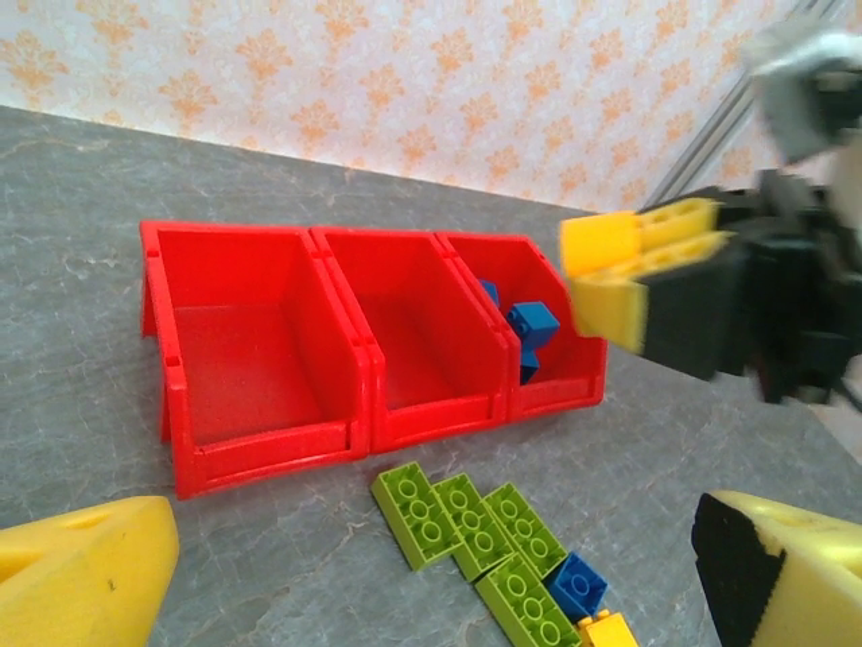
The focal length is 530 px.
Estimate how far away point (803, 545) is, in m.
0.07
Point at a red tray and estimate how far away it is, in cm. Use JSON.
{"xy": [321, 347], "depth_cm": 38.8}
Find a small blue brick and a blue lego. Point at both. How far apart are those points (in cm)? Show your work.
Small blue brick: at (531, 320), depth ≈ 46.9 cm
Blue lego: at (575, 585), depth ≈ 36.1 cm
Difference across the image ≈ 18.3 cm
Depth difference = 46.9 − 36.1 = 10.8 cm
Distance = √(difference across the image² + depth difference²) = √(18.3² + 10.8²) = 21.2 cm
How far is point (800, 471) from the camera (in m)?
0.59
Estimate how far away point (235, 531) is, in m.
0.32
